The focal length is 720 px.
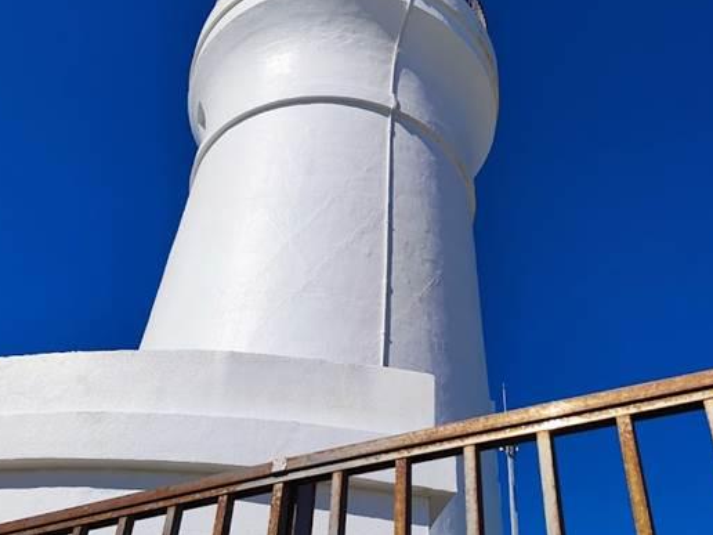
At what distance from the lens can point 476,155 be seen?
830 cm

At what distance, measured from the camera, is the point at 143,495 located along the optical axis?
2.16 metres

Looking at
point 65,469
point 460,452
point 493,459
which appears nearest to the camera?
point 460,452

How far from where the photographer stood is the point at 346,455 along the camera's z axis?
1.90 meters

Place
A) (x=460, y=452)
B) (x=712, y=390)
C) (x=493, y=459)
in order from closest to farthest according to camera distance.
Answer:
1. (x=712, y=390)
2. (x=460, y=452)
3. (x=493, y=459)

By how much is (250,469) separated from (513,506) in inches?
450

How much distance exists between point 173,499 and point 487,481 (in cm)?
391

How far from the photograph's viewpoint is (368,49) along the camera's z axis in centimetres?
749

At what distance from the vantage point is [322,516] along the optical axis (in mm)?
3398

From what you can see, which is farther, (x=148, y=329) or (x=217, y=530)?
(x=148, y=329)

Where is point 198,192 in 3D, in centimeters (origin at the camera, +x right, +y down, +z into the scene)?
(-165, -78, 743)

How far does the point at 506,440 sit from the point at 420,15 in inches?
260

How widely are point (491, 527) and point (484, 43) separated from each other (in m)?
5.28

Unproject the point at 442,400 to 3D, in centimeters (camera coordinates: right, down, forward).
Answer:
(66, 101, 555)

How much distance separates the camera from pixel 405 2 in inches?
294

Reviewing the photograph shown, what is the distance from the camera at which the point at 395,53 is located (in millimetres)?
7463

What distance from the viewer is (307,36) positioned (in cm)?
759

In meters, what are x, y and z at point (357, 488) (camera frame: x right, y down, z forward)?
(0.00, 1.03, 3.37)

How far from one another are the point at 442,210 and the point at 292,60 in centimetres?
230

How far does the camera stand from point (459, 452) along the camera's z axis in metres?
1.78

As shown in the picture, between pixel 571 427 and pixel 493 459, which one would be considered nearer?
pixel 571 427

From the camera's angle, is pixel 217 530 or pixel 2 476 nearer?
pixel 217 530

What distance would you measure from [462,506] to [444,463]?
68.8 inches
